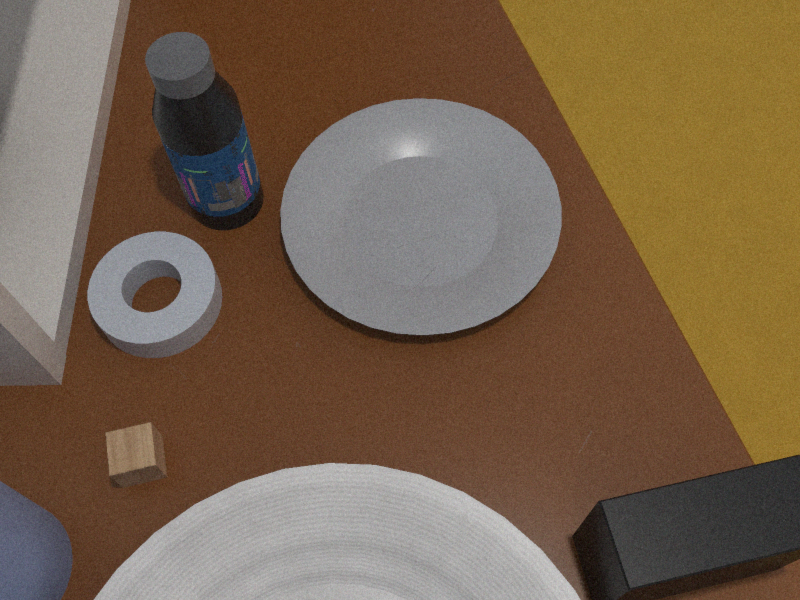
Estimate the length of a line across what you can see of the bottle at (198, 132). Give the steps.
Physical size ≈ 4.3 cm
Opposite edges: (164, 146), (241, 115)
Apparent size = √((241 − 164)² + (146 − 115)²) = 83 px
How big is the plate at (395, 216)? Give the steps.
Physical size ≈ 15.6 cm
Opposite edges: (281, 216), (560, 216)
Apparent size = 560 − 281 = 279 px
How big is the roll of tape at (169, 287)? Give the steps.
Physical size ≈ 6.6 cm
Opposite edges: (98, 323), (213, 266)
Apparent size = √((213 − 98)² + (323 − 266)²) = 128 px
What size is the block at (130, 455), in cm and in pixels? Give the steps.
Physical size ≈ 2.7 cm
Opposite edges: (108, 461), (163, 448)
Apparent size = √((163 − 108)² + (461 − 448)²) = 57 px
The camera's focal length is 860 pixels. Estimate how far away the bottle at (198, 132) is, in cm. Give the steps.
Distance from the camera = focal length × physical size / apparent size = 860 × 4.3 / 83 = 44.6 cm
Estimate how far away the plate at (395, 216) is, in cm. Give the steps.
Distance from the camera = focal length × physical size / apparent size = 860 × 15.6 / 279 = 48.1 cm
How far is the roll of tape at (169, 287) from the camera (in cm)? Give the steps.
Distance from the camera = focal length × physical size / apparent size = 860 × 6.6 / 128 = 44.3 cm
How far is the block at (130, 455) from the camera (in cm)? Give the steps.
Distance from the camera = focal length × physical size / apparent size = 860 × 2.7 / 57 = 40.7 cm
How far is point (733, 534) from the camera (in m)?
0.346
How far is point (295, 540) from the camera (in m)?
0.406
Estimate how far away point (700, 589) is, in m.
0.403
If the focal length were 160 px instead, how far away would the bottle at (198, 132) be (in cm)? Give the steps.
Distance from the camera = focal length × physical size / apparent size = 160 × 4.3 / 83 = 8.3 cm
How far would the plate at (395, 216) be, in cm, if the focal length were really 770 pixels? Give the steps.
Distance from the camera = focal length × physical size / apparent size = 770 × 15.6 / 279 = 43.1 cm
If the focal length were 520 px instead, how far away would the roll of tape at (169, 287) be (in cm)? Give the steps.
Distance from the camera = focal length × physical size / apparent size = 520 × 6.6 / 128 = 26.8 cm
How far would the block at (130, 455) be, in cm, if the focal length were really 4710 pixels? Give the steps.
Distance from the camera = focal length × physical size / apparent size = 4710 × 2.7 / 57 = 223.1 cm
